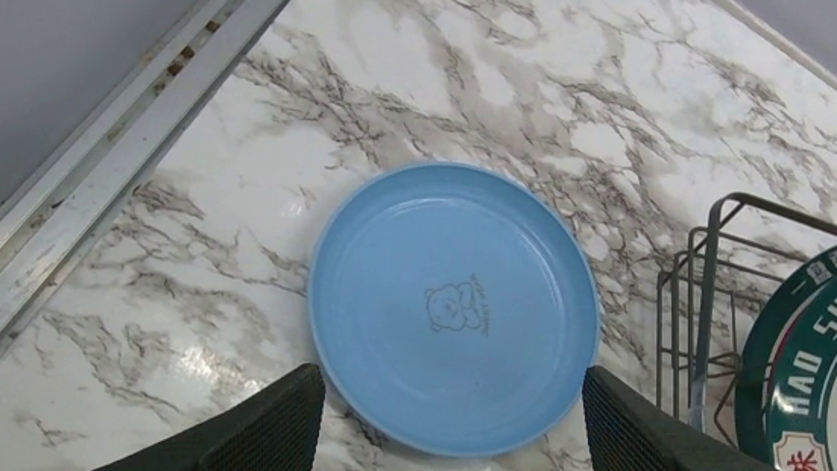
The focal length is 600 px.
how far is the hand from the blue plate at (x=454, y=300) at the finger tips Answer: 26.0cm.
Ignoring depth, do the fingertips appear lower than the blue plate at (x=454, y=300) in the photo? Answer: Yes.
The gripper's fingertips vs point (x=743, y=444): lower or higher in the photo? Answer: Higher.
